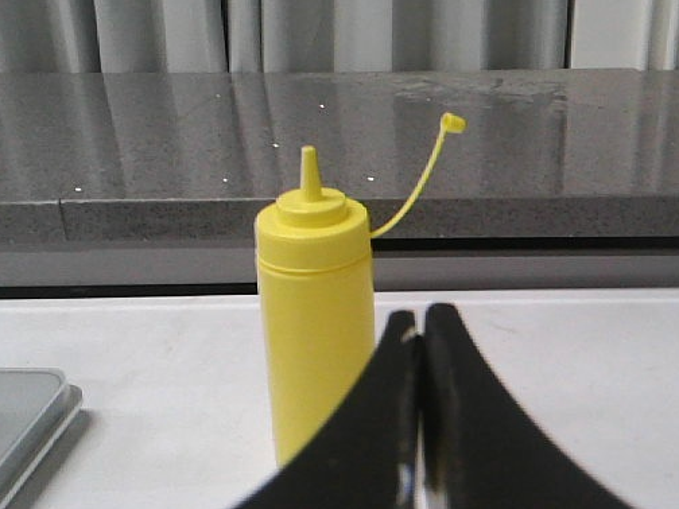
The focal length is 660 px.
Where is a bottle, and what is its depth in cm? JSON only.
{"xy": [313, 245], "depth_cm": 33.6}
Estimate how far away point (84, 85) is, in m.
1.06
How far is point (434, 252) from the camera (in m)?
0.62
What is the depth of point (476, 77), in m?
1.09
